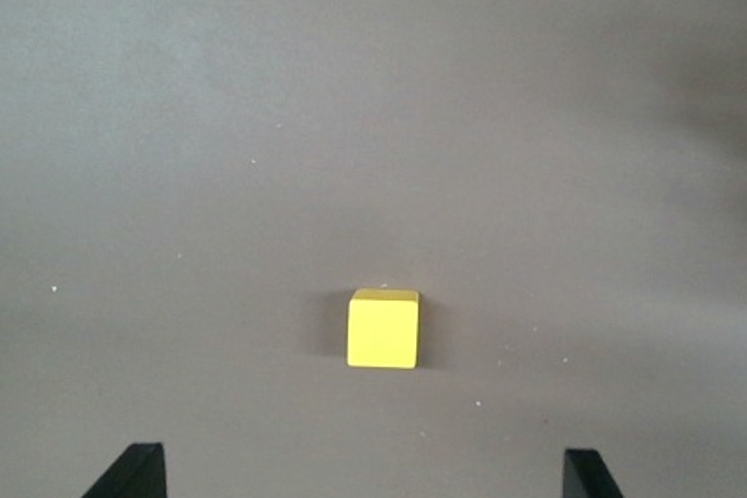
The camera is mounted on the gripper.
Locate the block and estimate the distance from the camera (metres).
<385, 331>, 0.49 meters
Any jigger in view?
no
